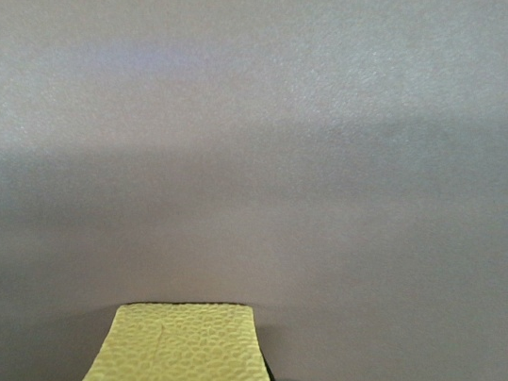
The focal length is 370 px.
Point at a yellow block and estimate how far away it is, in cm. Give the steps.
Position in the image: (178, 378)
Endpoints: (86, 376), (268, 376)
Size in pixels = 268 - 86 = 182 px
Actual size ~ 5.7 cm
Distance = focal length * actual size / size in pixels = 370 * 5.7 / 182 = 11.6 cm
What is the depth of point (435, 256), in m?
0.16
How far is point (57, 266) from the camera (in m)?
0.16
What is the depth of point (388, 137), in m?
0.15
